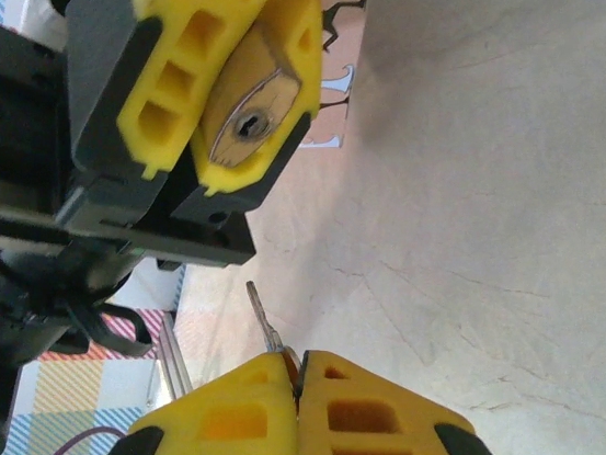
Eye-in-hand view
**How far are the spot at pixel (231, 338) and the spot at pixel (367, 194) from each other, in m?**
Roughly 0.220 metres in a straight line.

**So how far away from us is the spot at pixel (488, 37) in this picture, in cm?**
Around 17.9 centimetres.

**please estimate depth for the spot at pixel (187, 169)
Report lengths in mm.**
Close to 123 millimetres.

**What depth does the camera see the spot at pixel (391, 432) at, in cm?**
It's about 6.8 centimetres away.

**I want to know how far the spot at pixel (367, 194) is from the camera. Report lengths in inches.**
That's 9.5 inches.

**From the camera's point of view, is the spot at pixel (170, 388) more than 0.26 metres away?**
Yes

